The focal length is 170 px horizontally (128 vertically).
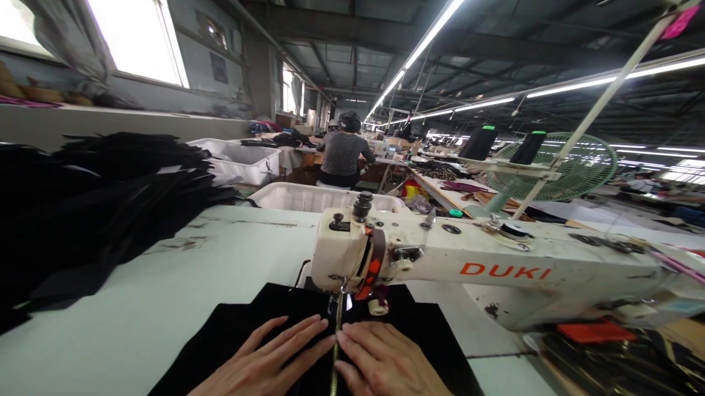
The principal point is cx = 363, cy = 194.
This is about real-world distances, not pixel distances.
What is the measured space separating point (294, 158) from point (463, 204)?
1578 millimetres

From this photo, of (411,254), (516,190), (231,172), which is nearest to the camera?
(411,254)

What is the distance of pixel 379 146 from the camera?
1.844 metres

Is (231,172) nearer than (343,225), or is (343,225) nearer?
(343,225)

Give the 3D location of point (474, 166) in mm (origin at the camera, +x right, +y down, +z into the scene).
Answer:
(309, -105, 479)

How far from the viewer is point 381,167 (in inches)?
89.85

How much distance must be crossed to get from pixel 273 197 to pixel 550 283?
1125mm

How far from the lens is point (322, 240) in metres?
0.159

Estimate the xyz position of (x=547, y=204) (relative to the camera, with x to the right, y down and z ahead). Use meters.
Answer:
(1.993, 0.147, 1.861)

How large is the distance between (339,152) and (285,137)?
81.4 centimetres

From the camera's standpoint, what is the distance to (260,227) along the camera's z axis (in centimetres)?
42.1

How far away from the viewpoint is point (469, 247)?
0.575 feet

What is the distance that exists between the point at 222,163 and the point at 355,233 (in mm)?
1606

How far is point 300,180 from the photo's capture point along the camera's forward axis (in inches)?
87.04

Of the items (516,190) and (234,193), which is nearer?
(234,193)

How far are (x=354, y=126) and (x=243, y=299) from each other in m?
1.523

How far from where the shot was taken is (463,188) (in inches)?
51.01

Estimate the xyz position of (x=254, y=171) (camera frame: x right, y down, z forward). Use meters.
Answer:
(-0.831, -0.241, 1.315)

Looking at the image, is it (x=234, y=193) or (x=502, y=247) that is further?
(x=234, y=193)

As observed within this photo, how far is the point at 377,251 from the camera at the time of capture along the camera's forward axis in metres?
0.123

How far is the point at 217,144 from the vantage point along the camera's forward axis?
157.7 cm

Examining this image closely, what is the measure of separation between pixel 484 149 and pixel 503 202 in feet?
1.732

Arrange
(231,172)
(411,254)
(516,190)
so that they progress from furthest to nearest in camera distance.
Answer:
1. (231,172)
2. (516,190)
3. (411,254)
